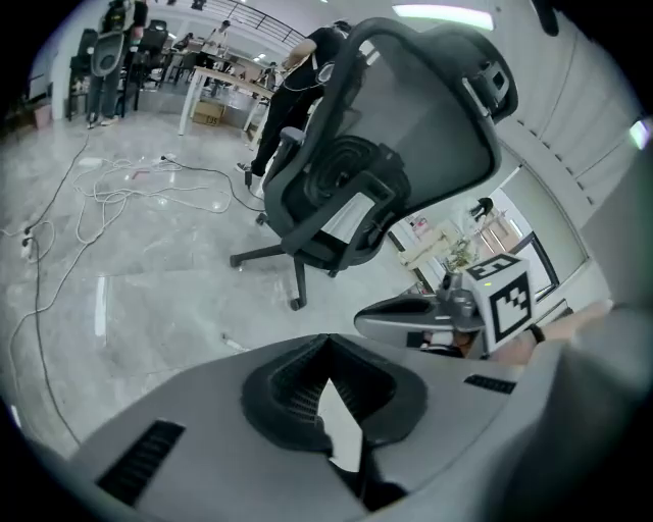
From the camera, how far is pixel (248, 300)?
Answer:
~67.3cm.
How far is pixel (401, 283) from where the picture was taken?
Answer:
~178.0cm.
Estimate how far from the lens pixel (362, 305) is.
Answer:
~113.0cm.
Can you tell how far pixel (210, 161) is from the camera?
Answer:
~105.8cm.
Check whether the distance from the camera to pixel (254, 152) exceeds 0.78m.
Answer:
Yes.
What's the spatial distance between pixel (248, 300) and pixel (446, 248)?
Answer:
~240.7cm.
